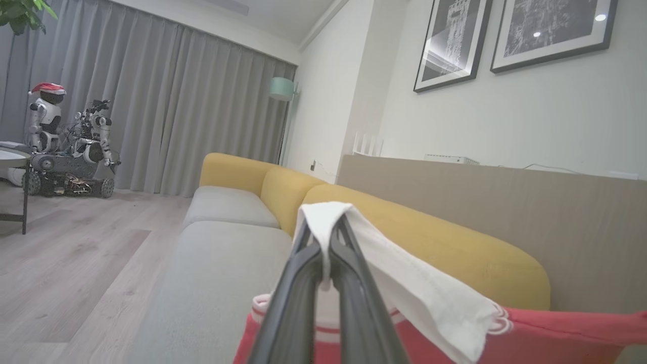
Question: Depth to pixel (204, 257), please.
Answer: 0.9 metres

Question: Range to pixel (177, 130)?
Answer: 3.0 metres

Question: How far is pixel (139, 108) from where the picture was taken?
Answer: 2.8 metres

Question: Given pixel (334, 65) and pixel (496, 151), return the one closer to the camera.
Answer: Pixel (496, 151)

